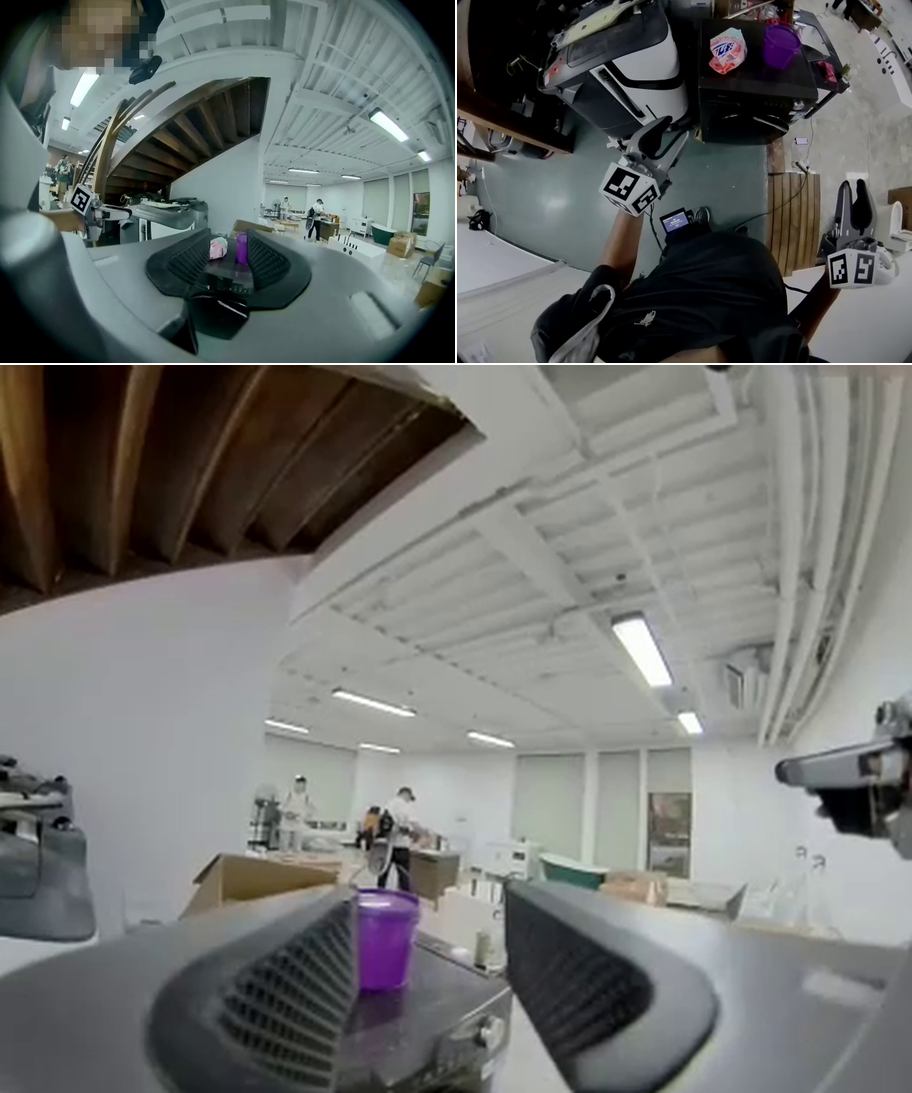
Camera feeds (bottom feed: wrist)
Tell me how far it is between the spot at column 657, row 507 and the cup @ column 386, row 936. (in feet)
about 6.7ft
What's the depth to the spot at column 378, row 623? (in feet)
about 9.5ft
What depth would a depth sensor at the camera report for the cup @ column 386, row 936? (in feet)
about 2.1ft
Now determine: the spot at column 657, row 507 or the spot at column 93, row 837, which is farther from the camera?
the spot at column 657, row 507
depth check: the spot at column 705, row 779 vs the spot at column 246, row 701, which is farther
the spot at column 705, row 779
What's the z-distance of the spot at column 568, row 776 from the camera? (in feet)
about 20.7ft
